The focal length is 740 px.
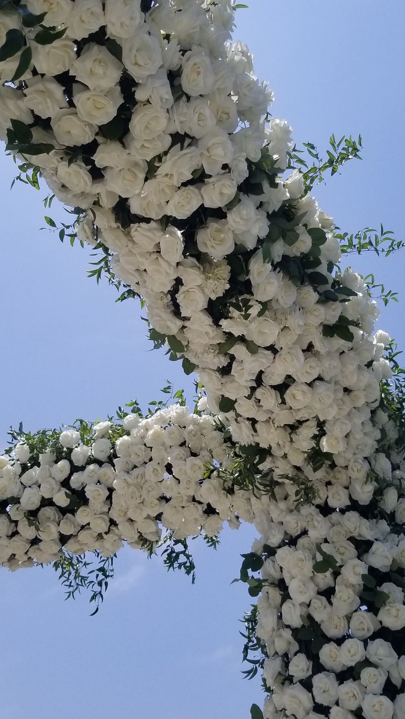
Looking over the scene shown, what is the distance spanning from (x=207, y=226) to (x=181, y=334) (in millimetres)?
422

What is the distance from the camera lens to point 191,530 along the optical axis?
345cm

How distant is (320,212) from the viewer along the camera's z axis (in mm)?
2680

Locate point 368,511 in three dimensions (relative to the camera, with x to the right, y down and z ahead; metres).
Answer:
(0.66, 0.60, 2.98)

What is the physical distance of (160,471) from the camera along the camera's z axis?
337 cm

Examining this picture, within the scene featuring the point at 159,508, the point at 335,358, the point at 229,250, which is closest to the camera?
the point at 229,250

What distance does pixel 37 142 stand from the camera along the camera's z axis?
6.55 feet

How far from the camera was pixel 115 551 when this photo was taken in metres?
3.66

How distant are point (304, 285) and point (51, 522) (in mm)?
1798

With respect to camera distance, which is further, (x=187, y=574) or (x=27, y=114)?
(x=187, y=574)

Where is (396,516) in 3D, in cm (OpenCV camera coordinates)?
(77, 62, 297)

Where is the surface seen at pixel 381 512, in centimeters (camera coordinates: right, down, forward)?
(71, 61, 296)

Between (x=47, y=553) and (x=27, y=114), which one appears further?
(x=47, y=553)

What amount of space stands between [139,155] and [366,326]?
1.23 meters

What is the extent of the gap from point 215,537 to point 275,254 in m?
1.72

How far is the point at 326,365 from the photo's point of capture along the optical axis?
105 inches

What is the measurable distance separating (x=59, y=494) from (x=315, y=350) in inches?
61.3

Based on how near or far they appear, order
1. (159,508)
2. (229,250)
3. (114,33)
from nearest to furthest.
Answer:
(114,33) < (229,250) < (159,508)

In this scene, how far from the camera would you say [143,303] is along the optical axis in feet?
8.87

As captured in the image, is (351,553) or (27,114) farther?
(351,553)

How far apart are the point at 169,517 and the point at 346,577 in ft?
3.13

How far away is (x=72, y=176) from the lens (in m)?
2.03

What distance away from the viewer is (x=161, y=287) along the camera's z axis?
231cm
